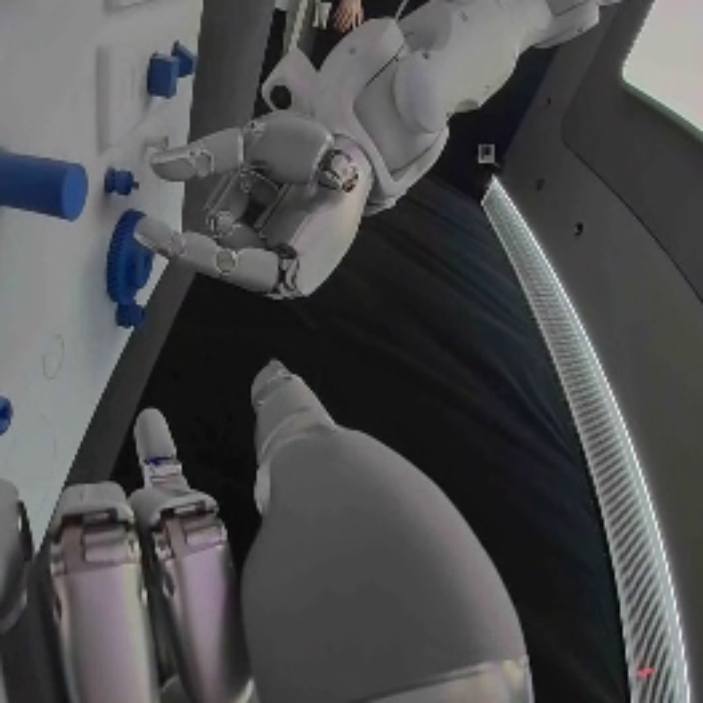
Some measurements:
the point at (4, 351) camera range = 0.11 metres
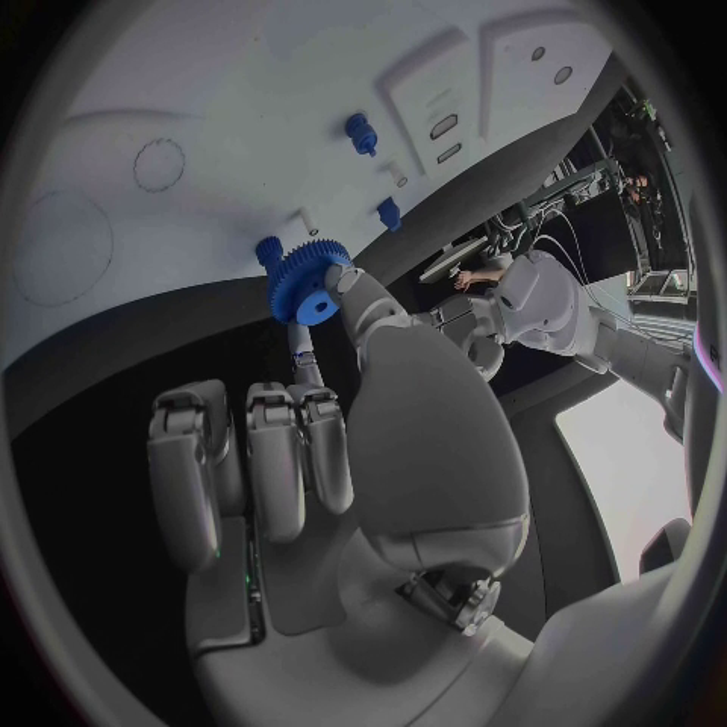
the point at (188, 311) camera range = 0.15 metres
